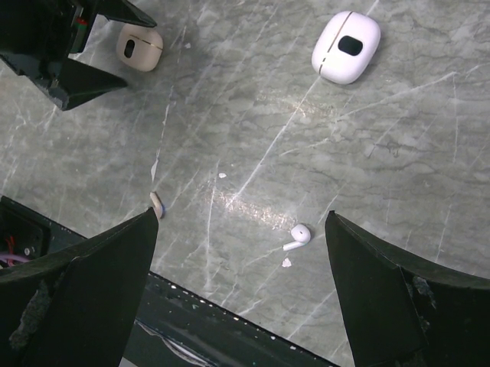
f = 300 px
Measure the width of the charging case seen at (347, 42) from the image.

1.7 in

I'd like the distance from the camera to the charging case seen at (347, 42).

9.1 in

